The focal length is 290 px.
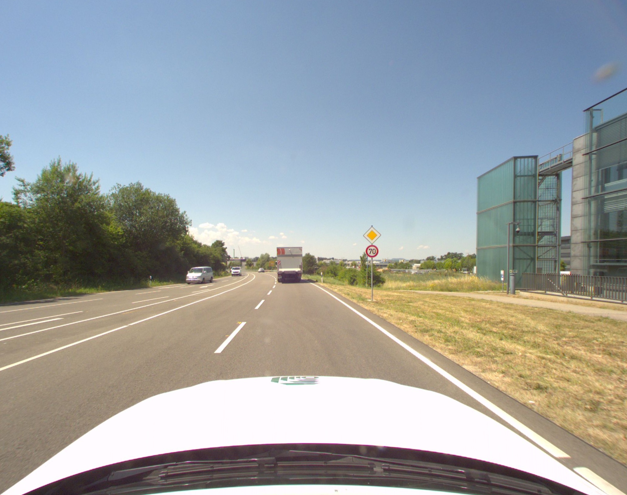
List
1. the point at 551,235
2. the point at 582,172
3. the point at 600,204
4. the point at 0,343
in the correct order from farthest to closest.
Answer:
the point at 551,235
the point at 582,172
the point at 600,204
the point at 0,343

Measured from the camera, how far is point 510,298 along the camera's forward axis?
586 inches

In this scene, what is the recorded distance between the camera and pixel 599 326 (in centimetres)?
747

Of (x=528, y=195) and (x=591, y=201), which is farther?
(x=528, y=195)

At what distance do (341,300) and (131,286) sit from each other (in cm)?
2471

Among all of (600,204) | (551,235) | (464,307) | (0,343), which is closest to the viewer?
(0,343)

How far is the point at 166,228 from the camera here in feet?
125

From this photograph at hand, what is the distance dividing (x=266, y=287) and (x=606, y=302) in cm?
1868

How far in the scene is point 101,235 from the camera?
26.7 m

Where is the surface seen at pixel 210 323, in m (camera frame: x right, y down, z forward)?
(-2.86, 2.07, 7.70)

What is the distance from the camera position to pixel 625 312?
10.3 metres

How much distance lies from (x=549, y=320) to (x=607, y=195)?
1168 centimetres

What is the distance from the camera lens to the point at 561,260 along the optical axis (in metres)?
24.2

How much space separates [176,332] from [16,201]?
2646 centimetres

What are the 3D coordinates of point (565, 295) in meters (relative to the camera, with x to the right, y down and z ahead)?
(11.90, 2.33, 14.88)

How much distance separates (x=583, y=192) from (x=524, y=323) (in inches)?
536

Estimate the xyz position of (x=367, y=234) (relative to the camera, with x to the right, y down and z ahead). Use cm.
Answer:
(243, -57, 1399)

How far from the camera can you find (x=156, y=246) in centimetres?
3536

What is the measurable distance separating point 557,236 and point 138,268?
41.1m

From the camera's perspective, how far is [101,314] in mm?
9655

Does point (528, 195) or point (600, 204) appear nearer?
point (600, 204)

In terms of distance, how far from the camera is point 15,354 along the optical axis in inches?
194

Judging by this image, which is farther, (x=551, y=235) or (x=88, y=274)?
(x=88, y=274)
